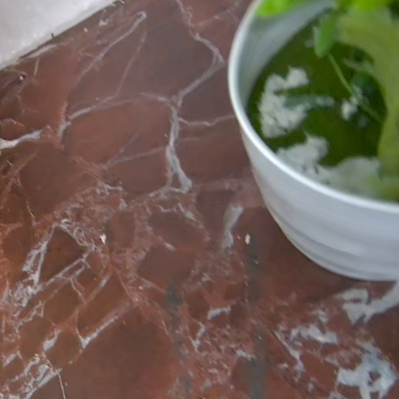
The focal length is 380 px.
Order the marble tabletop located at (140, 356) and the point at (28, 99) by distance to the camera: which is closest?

marble tabletop located at (140, 356)

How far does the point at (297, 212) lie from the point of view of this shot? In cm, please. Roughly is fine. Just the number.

17

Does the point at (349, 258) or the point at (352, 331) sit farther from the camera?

point at (352, 331)

